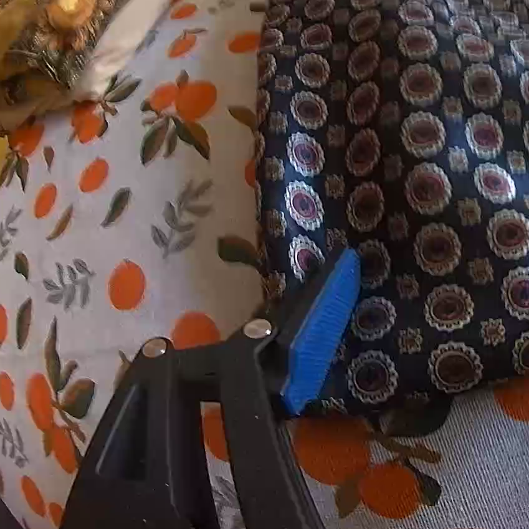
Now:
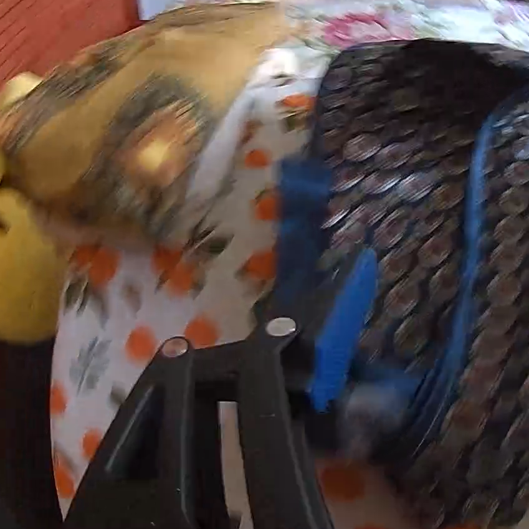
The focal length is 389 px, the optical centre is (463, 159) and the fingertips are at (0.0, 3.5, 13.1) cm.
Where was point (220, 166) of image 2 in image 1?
[148, 20]
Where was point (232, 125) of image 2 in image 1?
out of view
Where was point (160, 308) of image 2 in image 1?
[69, 156]
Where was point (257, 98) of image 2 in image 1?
out of view
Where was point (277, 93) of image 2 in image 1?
out of view
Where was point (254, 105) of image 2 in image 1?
out of view
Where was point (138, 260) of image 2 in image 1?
[58, 120]
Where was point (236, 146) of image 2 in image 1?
[165, 7]
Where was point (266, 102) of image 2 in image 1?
out of view
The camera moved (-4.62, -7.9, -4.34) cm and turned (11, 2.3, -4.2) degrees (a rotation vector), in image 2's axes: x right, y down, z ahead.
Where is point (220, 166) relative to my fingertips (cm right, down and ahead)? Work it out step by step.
In image 1: (148, 20)
Lens distortion: too large to triangulate
Depth by eye ≈ 24.3 cm
Right of the camera ≈ -17.8 cm
Down from the camera ≈ 0.5 cm
Offset = (right, down, depth) - fingertips = (-17.8, 0.5, 24.3) - (0.0, 3.5, 13.1) = (-17.8, -3.0, 11.2) cm
Between the fingers? no
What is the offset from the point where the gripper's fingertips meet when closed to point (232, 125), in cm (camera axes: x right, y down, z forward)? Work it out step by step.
In image 1: out of view, so can't triangulate
Depth by eye ≈ 26.2 cm
Right of the camera ≈ -18.0 cm
Down from the camera ≈ -2.7 cm
Offset = (right, down, depth) - fingertips = (-18.0, -2.7, 26.2) - (0.0, 3.5, 13.1) = (-18.0, -6.2, 13.1) cm
Between the fingers? no
